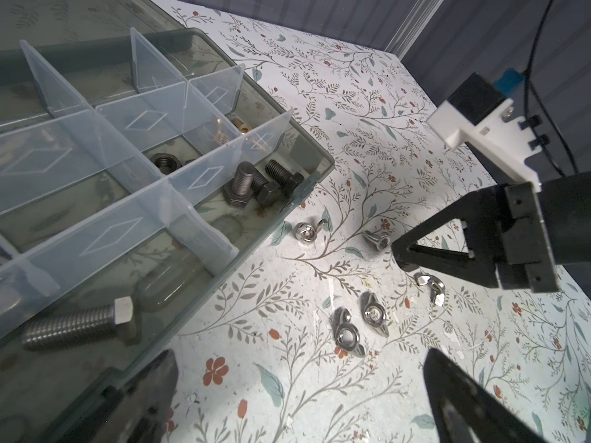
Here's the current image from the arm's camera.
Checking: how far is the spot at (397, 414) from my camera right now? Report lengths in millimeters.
207 millimeters
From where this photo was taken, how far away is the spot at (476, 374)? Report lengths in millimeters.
263 millimeters
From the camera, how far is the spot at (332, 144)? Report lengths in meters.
0.347 meters
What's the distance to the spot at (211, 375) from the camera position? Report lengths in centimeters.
16.7 centimeters
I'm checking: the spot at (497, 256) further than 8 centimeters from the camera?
Yes
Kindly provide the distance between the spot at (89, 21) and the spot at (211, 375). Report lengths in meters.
0.347 meters
